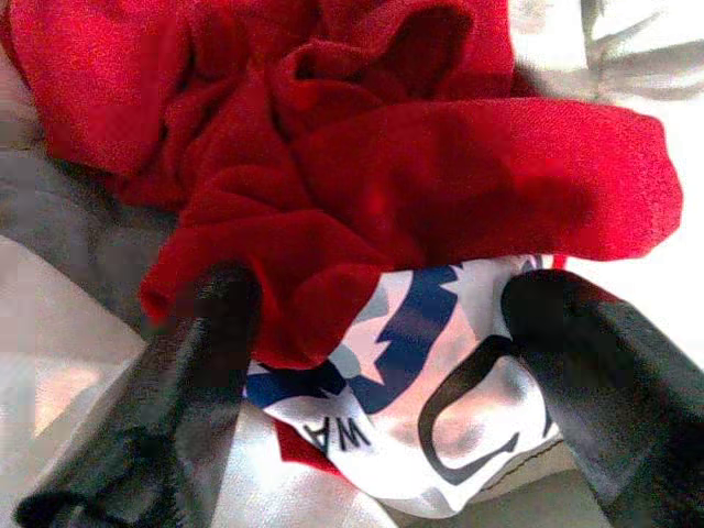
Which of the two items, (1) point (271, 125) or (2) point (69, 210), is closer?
(1) point (271, 125)

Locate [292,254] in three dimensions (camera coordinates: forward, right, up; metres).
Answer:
(0.102, -0.013, 0.000)

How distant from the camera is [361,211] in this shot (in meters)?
0.10

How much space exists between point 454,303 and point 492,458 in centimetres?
4.0

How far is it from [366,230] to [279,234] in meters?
0.02

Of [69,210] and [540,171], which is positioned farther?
[69,210]

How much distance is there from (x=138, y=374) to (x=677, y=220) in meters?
0.11

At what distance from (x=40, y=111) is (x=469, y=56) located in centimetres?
13.5

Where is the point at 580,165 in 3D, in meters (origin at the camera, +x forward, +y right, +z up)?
(0.091, 0.047, 0.019)

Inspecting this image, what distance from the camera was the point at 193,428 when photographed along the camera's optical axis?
61mm

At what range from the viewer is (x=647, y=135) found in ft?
0.31

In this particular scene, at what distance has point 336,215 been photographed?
0.11 m

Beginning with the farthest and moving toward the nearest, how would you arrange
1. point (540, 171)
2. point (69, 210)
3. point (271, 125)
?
1. point (69, 210)
2. point (271, 125)
3. point (540, 171)

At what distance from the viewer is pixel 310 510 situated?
0.12 m

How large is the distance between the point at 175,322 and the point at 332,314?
35 millimetres

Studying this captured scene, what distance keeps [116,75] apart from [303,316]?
10.1 centimetres

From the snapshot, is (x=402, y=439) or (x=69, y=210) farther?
(x=69, y=210)

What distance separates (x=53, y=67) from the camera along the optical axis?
13.7 cm

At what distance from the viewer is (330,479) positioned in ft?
0.41

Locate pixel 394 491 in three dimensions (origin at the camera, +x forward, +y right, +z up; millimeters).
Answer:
(112, 11, -60)

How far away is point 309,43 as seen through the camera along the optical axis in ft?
0.37

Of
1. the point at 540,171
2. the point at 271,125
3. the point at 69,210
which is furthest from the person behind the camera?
the point at 69,210

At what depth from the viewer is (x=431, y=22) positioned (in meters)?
0.11
